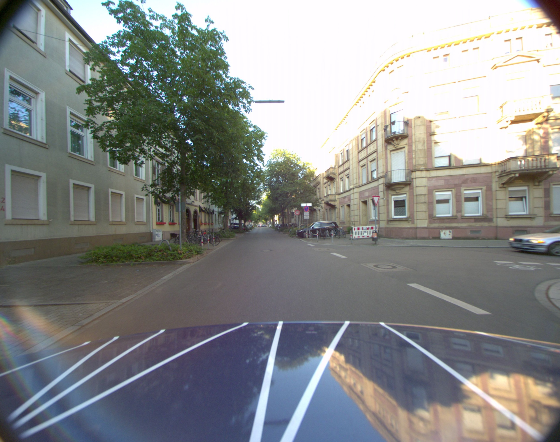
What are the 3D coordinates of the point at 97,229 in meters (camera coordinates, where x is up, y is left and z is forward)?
(-0.34, 10.78, 11.56)

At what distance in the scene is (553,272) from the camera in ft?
20.1

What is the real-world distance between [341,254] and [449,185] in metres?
10.6

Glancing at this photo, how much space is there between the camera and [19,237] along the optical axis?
7.85 m

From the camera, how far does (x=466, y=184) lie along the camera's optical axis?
13677 millimetres

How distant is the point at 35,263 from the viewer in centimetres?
828

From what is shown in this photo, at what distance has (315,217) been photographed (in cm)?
3748

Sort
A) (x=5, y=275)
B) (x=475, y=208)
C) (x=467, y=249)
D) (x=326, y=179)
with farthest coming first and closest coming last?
(x=326, y=179) > (x=475, y=208) > (x=467, y=249) > (x=5, y=275)

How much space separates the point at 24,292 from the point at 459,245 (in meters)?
19.4

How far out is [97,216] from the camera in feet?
37.9

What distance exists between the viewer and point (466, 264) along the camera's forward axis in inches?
285

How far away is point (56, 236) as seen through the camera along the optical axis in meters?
9.27

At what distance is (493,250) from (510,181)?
5.60m

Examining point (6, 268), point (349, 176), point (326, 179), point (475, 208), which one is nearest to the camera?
point (6, 268)

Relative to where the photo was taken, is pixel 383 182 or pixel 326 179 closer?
pixel 383 182

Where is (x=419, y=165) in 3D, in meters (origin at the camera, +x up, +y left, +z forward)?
(4.21, -10.07, 14.35)

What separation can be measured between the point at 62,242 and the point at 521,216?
85.8ft

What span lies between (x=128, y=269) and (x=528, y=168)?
2189cm

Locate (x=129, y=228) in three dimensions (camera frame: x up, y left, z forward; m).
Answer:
(-0.41, 11.04, 14.36)

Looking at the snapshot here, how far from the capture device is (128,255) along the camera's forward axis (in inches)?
328

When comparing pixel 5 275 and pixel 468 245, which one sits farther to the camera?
pixel 468 245

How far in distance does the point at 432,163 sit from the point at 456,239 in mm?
5621

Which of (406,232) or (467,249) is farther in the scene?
(406,232)
